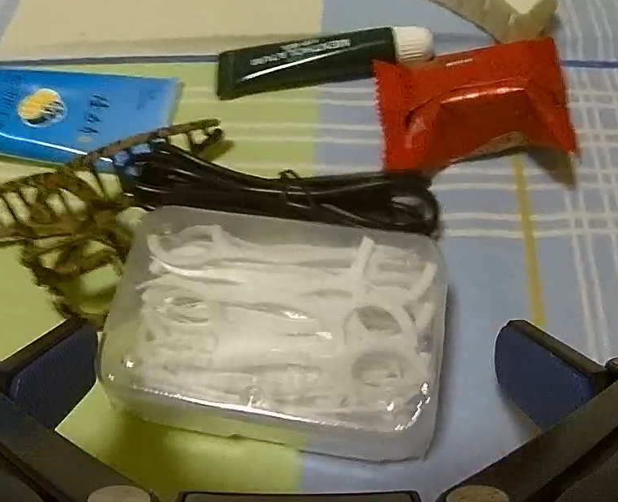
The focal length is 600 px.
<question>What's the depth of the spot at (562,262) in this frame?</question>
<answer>7.2 inches</answer>
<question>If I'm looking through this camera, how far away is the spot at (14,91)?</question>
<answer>8.4 inches</answer>
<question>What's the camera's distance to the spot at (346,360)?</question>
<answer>5.9 inches</answer>
